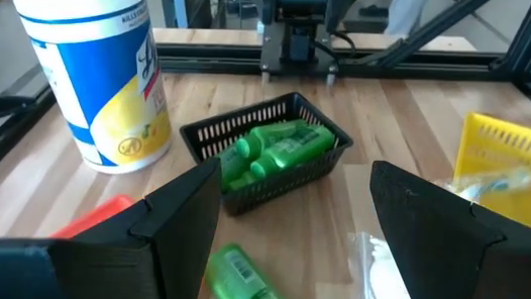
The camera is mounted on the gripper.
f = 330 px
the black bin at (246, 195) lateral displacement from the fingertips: left by 31 mm
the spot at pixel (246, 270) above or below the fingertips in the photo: below
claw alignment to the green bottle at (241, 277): left by 32 mm, down by 146 mm
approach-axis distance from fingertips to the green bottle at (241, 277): 102 mm
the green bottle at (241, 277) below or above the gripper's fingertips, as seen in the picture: below
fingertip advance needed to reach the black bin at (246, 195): 166 mm
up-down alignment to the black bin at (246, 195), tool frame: down by 111 mm
